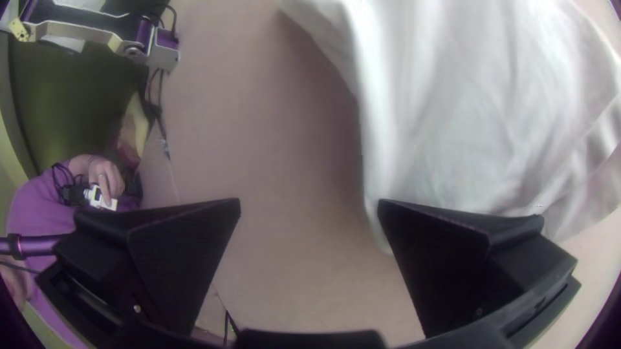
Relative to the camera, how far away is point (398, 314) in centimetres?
15.1

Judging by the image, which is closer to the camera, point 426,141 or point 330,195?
point 426,141

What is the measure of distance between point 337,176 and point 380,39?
12.1 cm

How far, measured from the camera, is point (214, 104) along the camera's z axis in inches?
11.02

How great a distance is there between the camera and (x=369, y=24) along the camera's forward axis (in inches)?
6.52

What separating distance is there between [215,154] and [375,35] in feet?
0.778

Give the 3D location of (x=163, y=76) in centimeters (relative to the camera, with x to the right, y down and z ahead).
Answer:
(-33.0, -16.1, 40.1)

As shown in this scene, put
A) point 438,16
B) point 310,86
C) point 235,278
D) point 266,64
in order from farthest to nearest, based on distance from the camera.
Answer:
point 235,278, point 266,64, point 310,86, point 438,16

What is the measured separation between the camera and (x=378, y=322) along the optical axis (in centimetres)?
16.0

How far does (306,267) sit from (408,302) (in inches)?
4.21

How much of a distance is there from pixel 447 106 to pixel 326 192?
122 mm

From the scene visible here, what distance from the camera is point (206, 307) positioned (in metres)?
0.333

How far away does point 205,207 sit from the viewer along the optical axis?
75 mm

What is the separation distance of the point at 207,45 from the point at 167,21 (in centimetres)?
30.9

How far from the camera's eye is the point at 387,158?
14.4 cm

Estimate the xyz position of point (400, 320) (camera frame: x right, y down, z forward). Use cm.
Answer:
(8.4, 16.3, 14.9)

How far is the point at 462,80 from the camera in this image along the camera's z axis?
130 millimetres

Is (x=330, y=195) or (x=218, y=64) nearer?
(x=330, y=195)

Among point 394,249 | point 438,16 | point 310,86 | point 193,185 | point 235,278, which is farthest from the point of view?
point 193,185

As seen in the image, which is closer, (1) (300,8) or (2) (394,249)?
(2) (394,249)

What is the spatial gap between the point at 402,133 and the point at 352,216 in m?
0.081

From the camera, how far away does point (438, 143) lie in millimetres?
141

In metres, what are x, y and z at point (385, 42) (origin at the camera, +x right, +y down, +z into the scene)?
(0.061, -0.086, 0.160)
